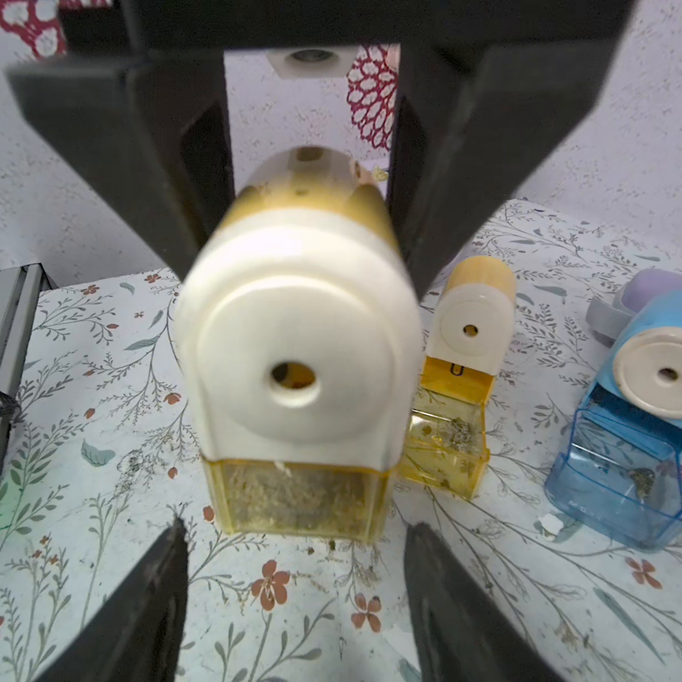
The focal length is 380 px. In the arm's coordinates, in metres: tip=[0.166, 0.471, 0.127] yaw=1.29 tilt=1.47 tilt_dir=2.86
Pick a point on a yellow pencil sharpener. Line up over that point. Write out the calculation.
Yellow pencil sharpener: at (298, 330)
Going straight down, the gripper lands at: (300, 552)
Gap right in the picture ≈ 0.002 m
Gap up in the picture ≈ 0.000 m
Picture right, in the arm's axes = (cos(yaw), sin(yaw)) = (cos(1.29), sin(1.29)) = (0.277, 0.961)
Picture up, in the arm's axes = (-sin(yaw), cos(yaw)) = (-0.961, 0.277)
Move = gap right · picture right + gap up · picture up = 0.002 · (0.277, 0.961) + 0.000 · (-0.961, 0.277) = (0.001, 0.002) m
New position = tip + move = (0.166, 0.471) + (0.001, 0.002) = (0.167, 0.473) m
Length of the move = √(0.001² + 0.002²) = 0.002 m
Lined up to begin with (within 0.02 m)? 0.002 < 0.02, so yes
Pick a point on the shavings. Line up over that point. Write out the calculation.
Shavings: at (276, 489)
Going straight down, the gripper lands at: (300, 552)
Gap right in the picture ≈ -0.006 m
Gap up in the picture ≈ 0.006 m
Picture right, in the arm's axes = (cos(yaw), sin(yaw)) = (cos(1.29), sin(1.29)) = (0.277, 0.961)
Picture up, in the arm's axes = (-sin(yaw), cos(yaw)) = (-0.961, 0.277)
Move = gap right · picture right + gap up · picture up = -0.006 · (0.277, 0.961) + 0.006 · (-0.961, 0.277) = (-0.007, -0.004) m
New position = tip + move = (0.166, 0.471) + (-0.007, -0.004) = (0.159, 0.467) m
Length of the move = √((-0.007)² + (-0.004)²) = 0.008 m
Lined up to begin with (within 0.02 m)? 0.008 < 0.02, so yes
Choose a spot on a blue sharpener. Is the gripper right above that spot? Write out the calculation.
Blue sharpener: at (678, 360)
Going straight down, the gripper lands at: (300, 552)
Gap right in the picture ≈ 0.201 m
Gap up in the picture ≈ 0.113 m
Picture right, in the arm's axes = (cos(yaw), sin(yaw)) = (cos(1.29), sin(1.29)) = (0.277, 0.961)
Picture up, in the arm's axes = (-sin(yaw), cos(yaw)) = (-0.961, 0.277)
Move = gap right · picture right + gap up · picture up = 0.201 · (0.277, 0.961) + 0.113 · (-0.961, 0.277) = (-0.053, 0.224) m
New position = tip + move = (0.166, 0.471) + (-0.053, 0.224) = (0.113, 0.695) m
Length of the move = √((-0.053)² + 0.224²) = 0.230 m
Lined up (within 0.02 m)? 0.230 ≥ 0.02, so no
